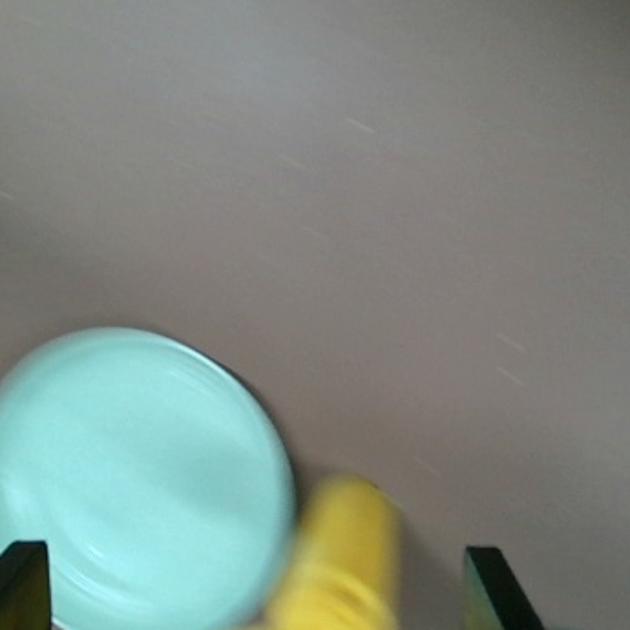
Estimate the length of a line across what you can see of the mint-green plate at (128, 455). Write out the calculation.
Real size ≈ 21.6 cm
Opposite edges: (22, 363), (249, 616)
Apparent size = √((249 - 22)² + (616 - 363)²) = 340 px
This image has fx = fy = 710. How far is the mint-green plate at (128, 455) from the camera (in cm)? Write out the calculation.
Depth = focal length × real size / apparent size = 710 × 21.6 / 340 = 45.1 cm
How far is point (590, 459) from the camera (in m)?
0.41
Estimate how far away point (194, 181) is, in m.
0.44
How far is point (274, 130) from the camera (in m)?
0.43
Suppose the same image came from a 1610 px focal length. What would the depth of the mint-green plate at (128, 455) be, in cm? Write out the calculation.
Depth = focal length × real size / apparent size = 1610 × 21.6 / 340 = 102.3 cm
